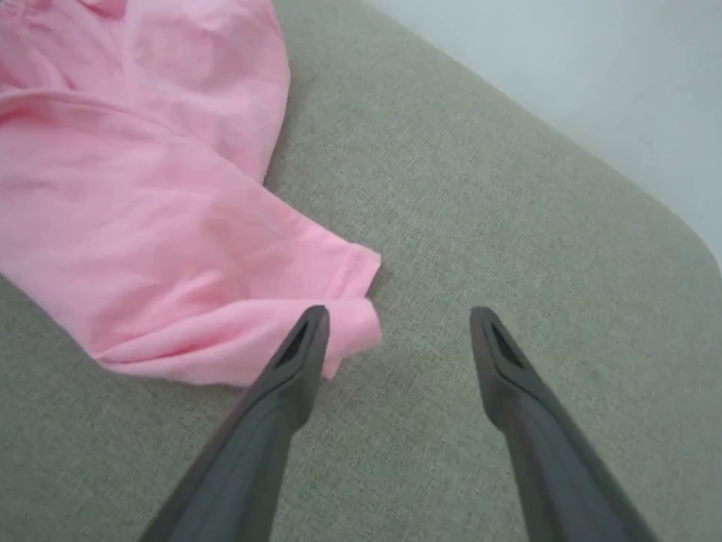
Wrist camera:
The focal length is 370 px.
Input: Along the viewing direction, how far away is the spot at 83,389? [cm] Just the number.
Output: 17.2
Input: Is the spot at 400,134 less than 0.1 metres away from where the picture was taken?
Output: Nope.
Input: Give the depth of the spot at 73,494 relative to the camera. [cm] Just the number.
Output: 15.7
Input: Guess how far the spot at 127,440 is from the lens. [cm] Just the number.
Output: 16.7
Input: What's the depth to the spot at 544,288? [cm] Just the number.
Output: 24.0
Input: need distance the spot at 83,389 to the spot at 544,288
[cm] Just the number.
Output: 25.8
